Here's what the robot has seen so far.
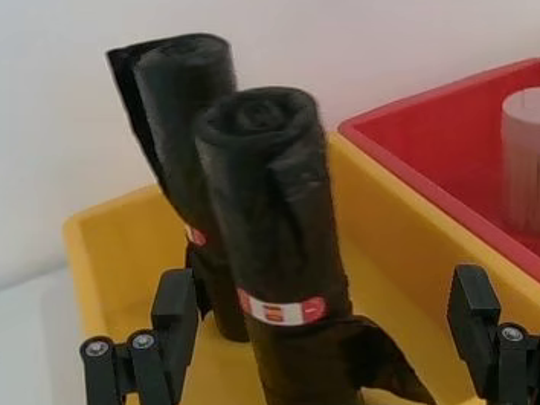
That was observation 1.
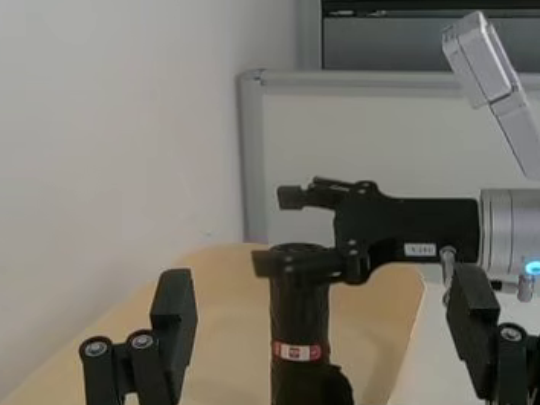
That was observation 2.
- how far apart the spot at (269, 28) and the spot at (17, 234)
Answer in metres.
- 0.664 m
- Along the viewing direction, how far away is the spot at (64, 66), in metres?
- 0.544 m
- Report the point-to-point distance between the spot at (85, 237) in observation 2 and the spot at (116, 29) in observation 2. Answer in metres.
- 0.207 m
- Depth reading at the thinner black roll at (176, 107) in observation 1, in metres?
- 0.260 m
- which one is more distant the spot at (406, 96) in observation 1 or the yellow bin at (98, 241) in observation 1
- the spot at (406, 96) in observation 1
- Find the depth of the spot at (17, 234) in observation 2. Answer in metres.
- 0.507 m
